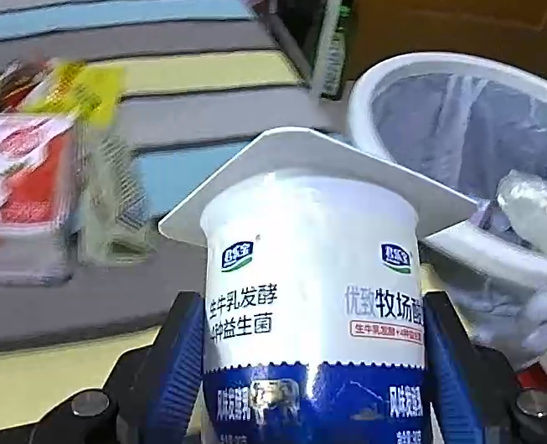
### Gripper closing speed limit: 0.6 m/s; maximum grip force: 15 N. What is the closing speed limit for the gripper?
The gripper's closing speed limit is 0.6 m/s.

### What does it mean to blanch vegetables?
Boil briefly, then cool in ice water

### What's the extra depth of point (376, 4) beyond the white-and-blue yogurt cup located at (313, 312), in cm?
108.8

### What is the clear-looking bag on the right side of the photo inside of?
A round white bin

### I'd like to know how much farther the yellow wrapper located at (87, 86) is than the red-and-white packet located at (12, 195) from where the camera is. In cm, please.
8.6

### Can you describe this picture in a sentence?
A gripper holds an upside-down-tapered white and blue cup with Chinese writing over a striped surface, with some packets on the left and a lined white bin on the right.

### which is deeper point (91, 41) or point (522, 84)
point (522, 84)

